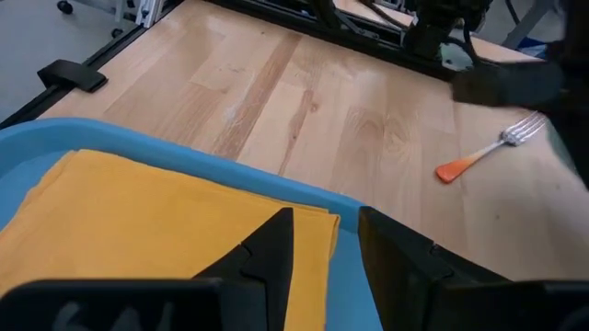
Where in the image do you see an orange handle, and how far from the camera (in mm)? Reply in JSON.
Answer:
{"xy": [479, 156], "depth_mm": 352}

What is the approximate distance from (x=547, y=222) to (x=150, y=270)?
0.381 m

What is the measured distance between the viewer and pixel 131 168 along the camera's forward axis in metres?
0.242

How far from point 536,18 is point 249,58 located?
232.7cm

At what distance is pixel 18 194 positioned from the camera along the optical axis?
223 millimetres

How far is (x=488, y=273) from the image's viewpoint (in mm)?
60

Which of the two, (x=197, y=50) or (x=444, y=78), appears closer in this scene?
(x=197, y=50)

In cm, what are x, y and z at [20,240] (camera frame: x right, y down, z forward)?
(-18.4, 5.0, 19.8)

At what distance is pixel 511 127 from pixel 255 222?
1.241 ft

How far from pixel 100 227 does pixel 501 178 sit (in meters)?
0.396

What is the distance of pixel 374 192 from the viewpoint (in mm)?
293

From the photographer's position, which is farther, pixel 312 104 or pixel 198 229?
pixel 312 104

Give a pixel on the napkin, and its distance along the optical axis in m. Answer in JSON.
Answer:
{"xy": [157, 221], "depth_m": 0.223}

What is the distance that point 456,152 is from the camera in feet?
1.154

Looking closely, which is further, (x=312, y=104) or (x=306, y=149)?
(x=312, y=104)

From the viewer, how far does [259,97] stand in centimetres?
34.5

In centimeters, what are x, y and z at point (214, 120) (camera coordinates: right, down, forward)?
(-8.4, -4.7, 30.9)

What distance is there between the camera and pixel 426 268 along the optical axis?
62mm

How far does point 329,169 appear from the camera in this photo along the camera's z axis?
0.299 m
